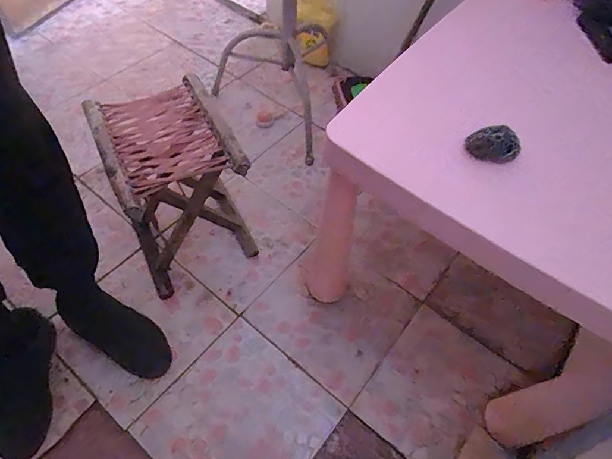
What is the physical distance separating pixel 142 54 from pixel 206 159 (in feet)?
3.095

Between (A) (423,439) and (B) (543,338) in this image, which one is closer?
(A) (423,439)

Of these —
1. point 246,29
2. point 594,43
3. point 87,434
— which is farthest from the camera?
point 246,29

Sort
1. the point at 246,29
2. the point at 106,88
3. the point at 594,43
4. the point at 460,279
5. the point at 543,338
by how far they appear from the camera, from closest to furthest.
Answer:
1. the point at 594,43
2. the point at 543,338
3. the point at 460,279
4. the point at 106,88
5. the point at 246,29

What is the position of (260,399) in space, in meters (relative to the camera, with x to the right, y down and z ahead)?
(-0.090, 0.335, 0.793)

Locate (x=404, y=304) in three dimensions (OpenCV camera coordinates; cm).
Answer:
(23.1, 17.6, 94.5)

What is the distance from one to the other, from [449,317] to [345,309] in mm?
244

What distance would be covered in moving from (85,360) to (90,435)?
0.143 metres

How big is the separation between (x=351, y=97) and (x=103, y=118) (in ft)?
2.573

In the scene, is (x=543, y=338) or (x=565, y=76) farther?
(x=543, y=338)

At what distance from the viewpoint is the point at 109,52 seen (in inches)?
56.23

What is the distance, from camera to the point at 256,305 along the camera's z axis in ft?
2.963

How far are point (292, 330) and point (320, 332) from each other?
0.062 metres

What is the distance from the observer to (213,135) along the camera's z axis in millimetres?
756

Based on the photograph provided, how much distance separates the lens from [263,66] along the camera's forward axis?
133.8 cm

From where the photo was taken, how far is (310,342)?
86.7 cm

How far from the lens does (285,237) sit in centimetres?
100.3

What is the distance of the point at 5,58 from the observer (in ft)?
1.702

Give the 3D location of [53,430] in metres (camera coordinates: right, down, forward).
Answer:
(-0.465, 0.371, 0.744)

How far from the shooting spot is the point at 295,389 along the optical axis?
0.807 m

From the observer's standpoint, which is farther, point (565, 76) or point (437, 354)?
point (437, 354)

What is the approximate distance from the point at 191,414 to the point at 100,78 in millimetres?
1125

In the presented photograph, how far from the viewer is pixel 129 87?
1.328 m
